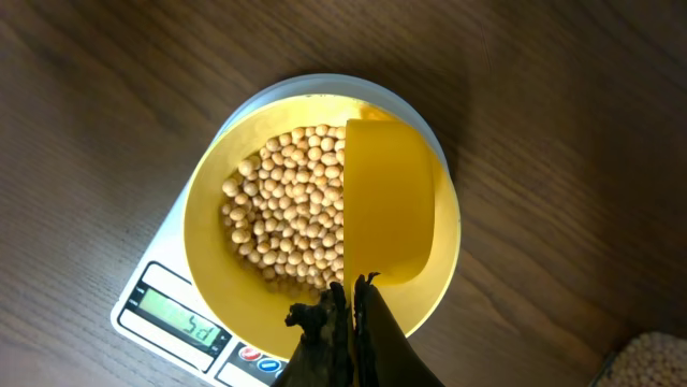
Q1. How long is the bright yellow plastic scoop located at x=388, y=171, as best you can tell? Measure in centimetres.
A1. 5.6 cm

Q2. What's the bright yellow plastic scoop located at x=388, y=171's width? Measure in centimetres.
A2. 3.0 cm

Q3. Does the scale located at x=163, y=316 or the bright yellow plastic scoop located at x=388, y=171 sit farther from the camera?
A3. the scale

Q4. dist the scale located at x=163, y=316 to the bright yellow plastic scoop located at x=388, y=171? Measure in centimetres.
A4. 18.6 cm

